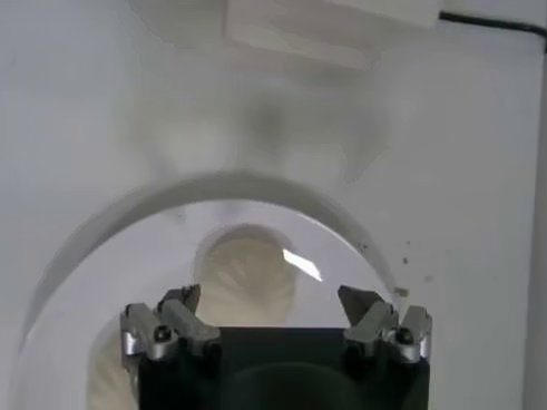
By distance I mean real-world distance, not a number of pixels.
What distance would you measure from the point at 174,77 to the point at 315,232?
173 mm

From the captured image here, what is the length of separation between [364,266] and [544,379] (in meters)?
0.252

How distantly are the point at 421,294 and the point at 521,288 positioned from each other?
4.77 inches

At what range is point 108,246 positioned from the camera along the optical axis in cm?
26.1

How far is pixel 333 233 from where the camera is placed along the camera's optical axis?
0.310 m

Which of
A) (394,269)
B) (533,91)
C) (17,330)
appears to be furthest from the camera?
(533,91)

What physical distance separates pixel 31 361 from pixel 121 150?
0.166m

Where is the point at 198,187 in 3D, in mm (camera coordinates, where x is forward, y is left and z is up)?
(305, 63, 14)

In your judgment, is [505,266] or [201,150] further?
[505,266]

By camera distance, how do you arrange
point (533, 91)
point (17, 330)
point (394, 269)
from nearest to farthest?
1. point (17, 330)
2. point (394, 269)
3. point (533, 91)

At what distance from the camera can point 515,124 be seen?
1.312ft

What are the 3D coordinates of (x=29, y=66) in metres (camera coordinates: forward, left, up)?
(0.271, 0.186, 0.106)

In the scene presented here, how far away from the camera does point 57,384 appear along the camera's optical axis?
25.9 cm

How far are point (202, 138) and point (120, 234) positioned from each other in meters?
0.102

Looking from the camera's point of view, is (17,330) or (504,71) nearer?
(17,330)

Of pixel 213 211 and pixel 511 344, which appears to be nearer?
pixel 213 211

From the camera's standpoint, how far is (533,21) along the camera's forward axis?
0.412 metres

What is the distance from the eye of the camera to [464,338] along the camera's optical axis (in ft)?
1.237

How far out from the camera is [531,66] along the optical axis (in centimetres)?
40.8

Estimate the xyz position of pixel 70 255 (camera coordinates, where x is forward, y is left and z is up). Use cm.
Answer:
(27.5, 15.7, -3.9)

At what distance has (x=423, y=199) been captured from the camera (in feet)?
1.203

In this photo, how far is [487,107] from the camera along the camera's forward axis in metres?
0.390

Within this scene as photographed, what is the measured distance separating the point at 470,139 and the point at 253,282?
0.267 m
